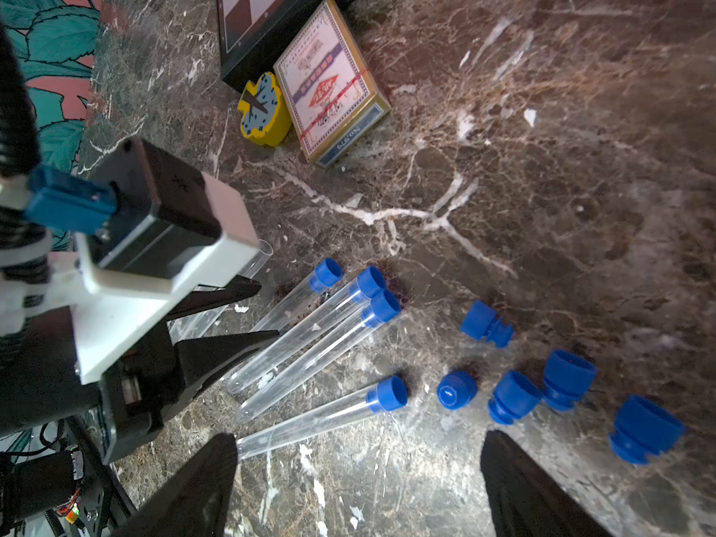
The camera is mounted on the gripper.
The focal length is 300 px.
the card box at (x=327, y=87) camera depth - 7.6 inches
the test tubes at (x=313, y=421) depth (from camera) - 7.9 inches
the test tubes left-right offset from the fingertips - left by 1.1 inches
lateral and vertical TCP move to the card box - left by 0.7 inches / up by 4.0 inches
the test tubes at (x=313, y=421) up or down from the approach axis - down
